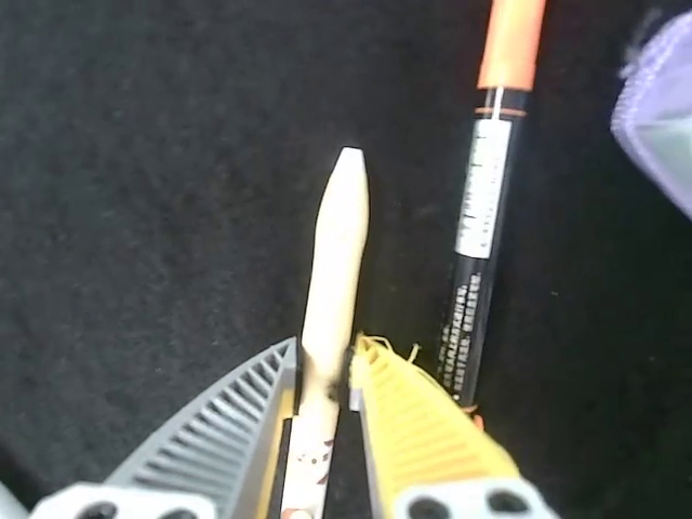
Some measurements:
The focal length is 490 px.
viewer distance to the surface at [124, 17]: 4.0 in
est. distance the orange-and-black marker at [484, 204] to the surface at [575, 22]: 1.6 in
camera range to the cream pen at [334, 260]: 4.4 in
depth of the orange-and-black marker at [484, 204]: 4.2 in
